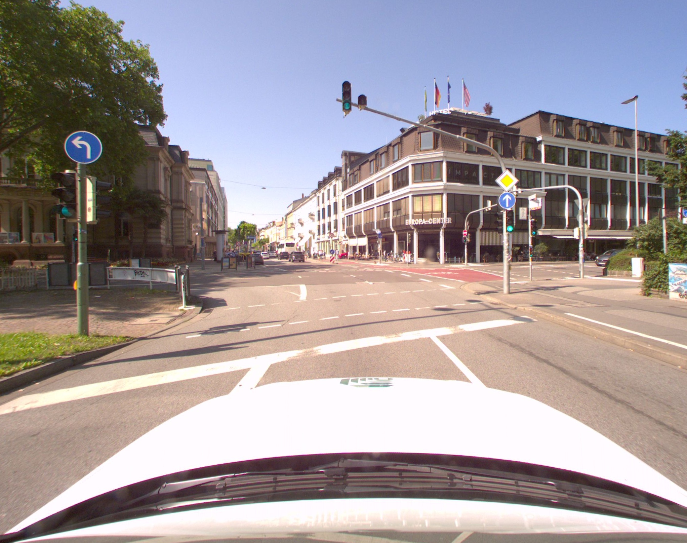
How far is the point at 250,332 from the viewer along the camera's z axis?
22.7 feet

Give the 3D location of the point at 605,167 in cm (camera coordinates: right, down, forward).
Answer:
(3443, -1338, 4006)

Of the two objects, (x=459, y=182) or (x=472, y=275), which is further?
(x=459, y=182)

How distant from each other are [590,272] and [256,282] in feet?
68.4

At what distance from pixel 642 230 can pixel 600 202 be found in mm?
29661

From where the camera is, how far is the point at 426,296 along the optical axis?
36.8 ft

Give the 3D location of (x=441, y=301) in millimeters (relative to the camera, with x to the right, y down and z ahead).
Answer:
(3132, 919, 10168)

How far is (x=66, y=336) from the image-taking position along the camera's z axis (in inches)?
242

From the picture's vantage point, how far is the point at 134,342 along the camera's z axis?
6526 mm

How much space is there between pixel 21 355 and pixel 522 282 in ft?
54.8

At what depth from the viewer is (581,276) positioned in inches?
683

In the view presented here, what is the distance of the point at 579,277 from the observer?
16.8 m

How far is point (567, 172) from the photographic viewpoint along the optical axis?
124 ft

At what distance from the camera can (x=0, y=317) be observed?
7.85m

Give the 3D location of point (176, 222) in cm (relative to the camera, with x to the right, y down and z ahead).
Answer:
(-2002, -589, 4033)

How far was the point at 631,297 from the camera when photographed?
9393mm

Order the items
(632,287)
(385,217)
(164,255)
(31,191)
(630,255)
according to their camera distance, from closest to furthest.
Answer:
(632,287) < (630,255) < (31,191) < (164,255) < (385,217)

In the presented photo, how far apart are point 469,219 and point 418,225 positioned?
5429 mm

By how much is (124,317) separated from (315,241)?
233 ft

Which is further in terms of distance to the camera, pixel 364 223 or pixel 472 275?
pixel 364 223

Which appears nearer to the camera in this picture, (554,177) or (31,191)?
(31,191)

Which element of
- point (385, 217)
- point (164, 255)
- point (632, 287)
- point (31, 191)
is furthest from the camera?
point (385, 217)

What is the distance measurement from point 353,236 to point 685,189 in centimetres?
4766
